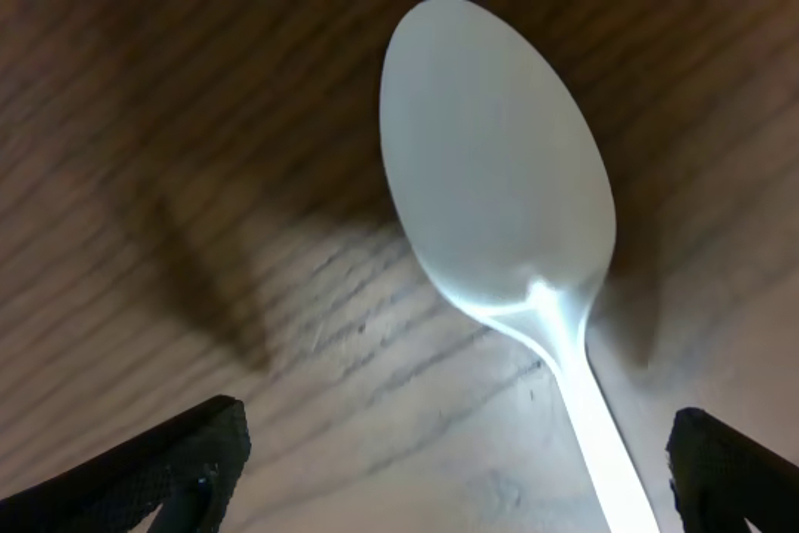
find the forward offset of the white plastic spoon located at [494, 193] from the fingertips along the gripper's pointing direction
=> 10 mm
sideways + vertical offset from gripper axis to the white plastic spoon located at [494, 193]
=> right by 7 mm; up by 47 mm
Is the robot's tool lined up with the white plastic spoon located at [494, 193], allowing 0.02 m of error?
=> no
